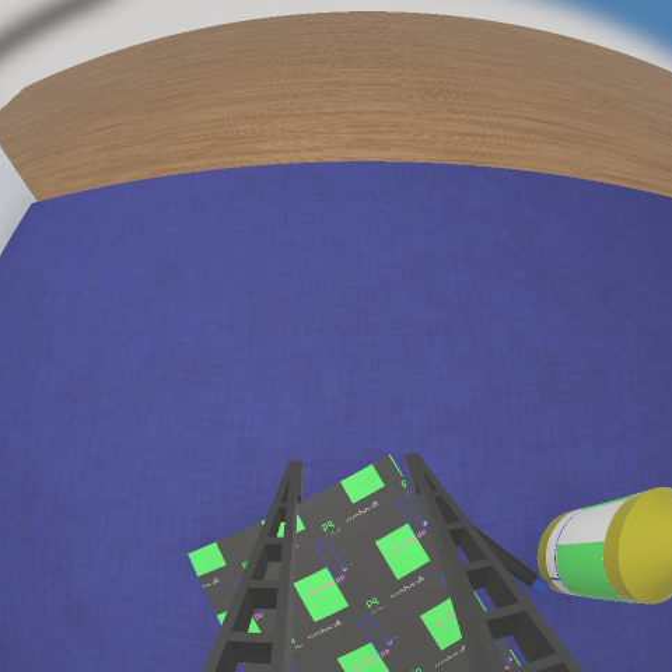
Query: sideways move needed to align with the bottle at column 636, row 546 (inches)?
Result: 5.5 to the right
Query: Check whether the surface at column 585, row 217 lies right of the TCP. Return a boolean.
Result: True
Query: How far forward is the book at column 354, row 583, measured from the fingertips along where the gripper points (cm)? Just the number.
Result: 3.0
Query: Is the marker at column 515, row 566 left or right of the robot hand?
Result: right
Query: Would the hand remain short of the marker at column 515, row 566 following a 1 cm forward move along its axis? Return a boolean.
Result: True
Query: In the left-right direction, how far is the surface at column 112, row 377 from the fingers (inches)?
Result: 8.0 to the left
